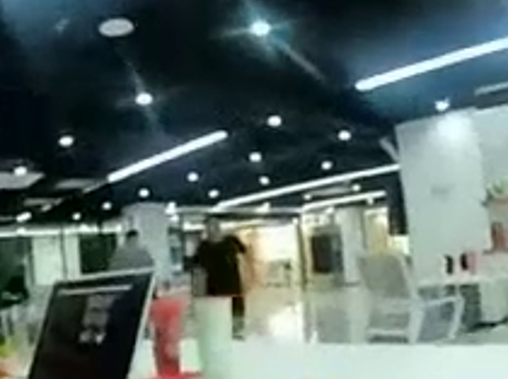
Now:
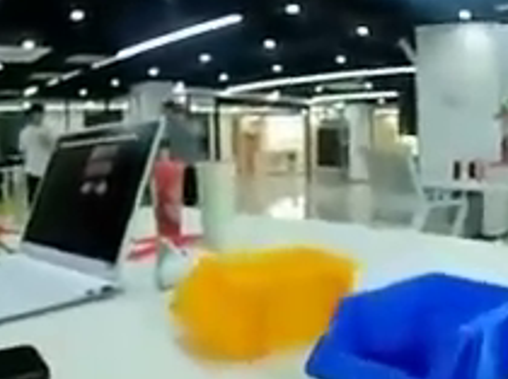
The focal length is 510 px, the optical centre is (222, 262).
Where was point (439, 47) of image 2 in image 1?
[420, 141]
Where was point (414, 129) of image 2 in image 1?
[404, 227]
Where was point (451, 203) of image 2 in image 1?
[446, 300]
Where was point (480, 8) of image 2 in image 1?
[456, 96]
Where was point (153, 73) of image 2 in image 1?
[144, 195]
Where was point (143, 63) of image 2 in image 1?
[134, 186]
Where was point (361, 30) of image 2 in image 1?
[343, 134]
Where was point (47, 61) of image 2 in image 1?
[39, 187]
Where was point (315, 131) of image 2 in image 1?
[308, 239]
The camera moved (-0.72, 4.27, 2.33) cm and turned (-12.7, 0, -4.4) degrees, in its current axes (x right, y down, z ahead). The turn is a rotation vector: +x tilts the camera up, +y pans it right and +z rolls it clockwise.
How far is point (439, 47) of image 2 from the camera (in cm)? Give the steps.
Same point in image 1: (420, 141)
Lens distortion: too large to triangulate
Depth by eye ≈ 461.8 cm
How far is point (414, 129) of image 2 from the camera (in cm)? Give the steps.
Same point in image 1: (404, 227)
Lens distortion: too large to triangulate
Depth by eye ≈ 485.5 cm
